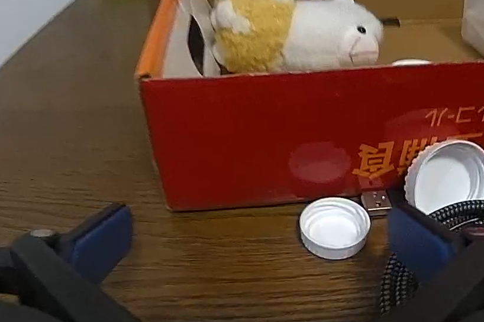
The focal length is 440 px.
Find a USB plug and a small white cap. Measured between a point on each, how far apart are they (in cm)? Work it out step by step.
USB plug: at (377, 200), depth ≈ 20.0 cm
Small white cap: at (334, 228), depth ≈ 18.3 cm
Difference in the image plane ≈ 2.5 cm
Depth difference = 20.0 − 18.3 = 1.7 cm
Distance = √(difference in the image plane² + depth difference²) = √(2.5² + 1.7²) = 3.0 cm
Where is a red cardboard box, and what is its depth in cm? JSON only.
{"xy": [324, 140], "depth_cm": 18.6}
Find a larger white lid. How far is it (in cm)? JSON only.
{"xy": [451, 179], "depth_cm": 18.3}
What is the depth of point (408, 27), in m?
0.396
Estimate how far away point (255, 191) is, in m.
0.199
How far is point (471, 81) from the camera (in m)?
0.174
